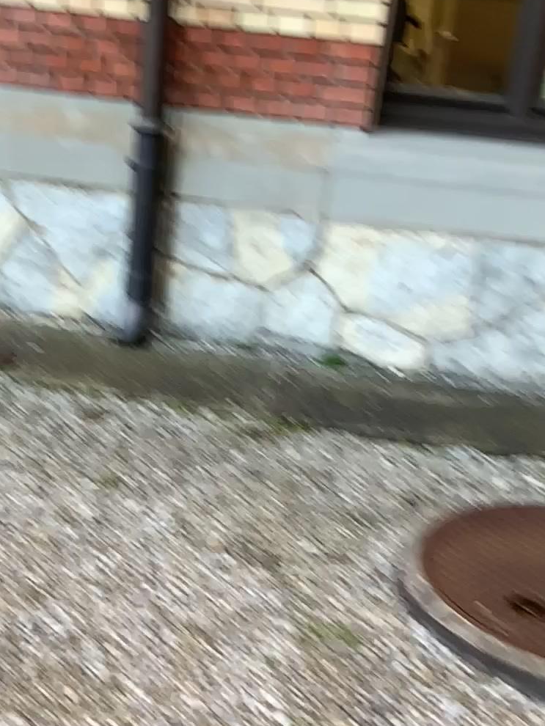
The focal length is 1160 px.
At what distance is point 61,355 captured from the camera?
4337 mm

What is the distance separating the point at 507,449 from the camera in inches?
155

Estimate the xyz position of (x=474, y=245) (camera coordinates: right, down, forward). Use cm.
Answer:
(73, -42, 435)

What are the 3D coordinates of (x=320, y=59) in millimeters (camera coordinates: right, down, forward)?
(168, -1091, 4305)

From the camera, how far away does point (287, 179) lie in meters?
4.35

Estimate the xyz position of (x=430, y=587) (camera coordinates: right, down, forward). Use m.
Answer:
(0.39, 0.55, 2.83)

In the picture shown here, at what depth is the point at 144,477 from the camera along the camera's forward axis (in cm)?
341

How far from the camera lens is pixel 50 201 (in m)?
4.48

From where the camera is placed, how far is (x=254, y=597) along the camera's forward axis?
281cm

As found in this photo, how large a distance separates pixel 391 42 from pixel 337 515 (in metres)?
2.08

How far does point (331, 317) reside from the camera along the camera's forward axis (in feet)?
14.8

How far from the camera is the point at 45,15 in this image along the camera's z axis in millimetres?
4356

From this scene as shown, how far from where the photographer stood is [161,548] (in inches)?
118
